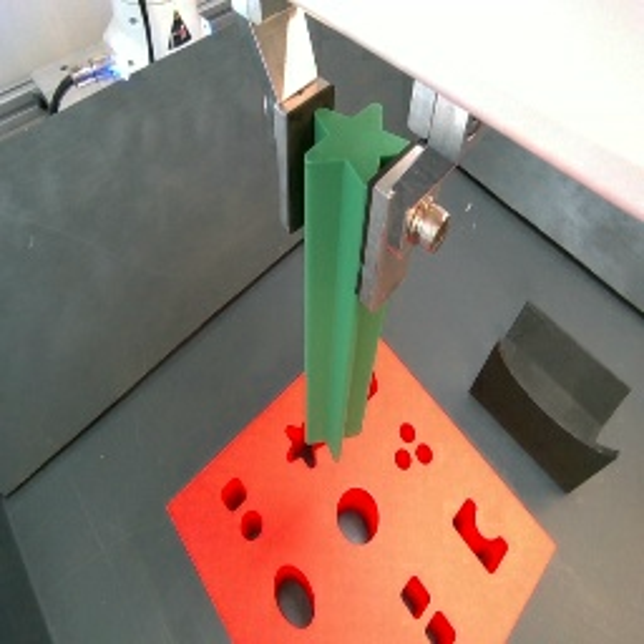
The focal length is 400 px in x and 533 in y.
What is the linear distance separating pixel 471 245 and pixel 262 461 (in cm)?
36.5

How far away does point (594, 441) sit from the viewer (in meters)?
0.408

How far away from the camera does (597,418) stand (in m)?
0.418

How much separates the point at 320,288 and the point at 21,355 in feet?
1.122

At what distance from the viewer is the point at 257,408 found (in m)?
0.418

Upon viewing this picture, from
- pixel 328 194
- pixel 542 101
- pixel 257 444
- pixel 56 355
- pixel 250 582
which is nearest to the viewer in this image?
pixel 542 101

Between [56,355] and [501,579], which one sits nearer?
[501,579]

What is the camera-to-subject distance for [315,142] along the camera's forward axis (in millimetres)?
139

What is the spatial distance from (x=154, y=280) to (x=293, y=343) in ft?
0.523

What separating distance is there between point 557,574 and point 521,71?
1.316 ft

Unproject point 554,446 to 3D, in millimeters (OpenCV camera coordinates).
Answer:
(231, 88, 375)

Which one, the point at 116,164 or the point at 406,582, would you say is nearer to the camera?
the point at 406,582

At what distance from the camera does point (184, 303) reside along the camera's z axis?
17.40 inches

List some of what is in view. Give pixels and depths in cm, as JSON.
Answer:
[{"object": "red block", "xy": [381, 542], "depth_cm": 31.7}, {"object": "dark tabletop", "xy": [132, 459], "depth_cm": 38.9}]

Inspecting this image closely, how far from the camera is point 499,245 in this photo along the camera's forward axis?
538mm

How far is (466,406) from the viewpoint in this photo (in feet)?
1.407

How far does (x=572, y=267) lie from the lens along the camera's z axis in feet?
1.724

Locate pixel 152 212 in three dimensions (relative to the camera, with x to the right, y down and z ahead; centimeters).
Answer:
(-17.1, -8.9, 41.4)
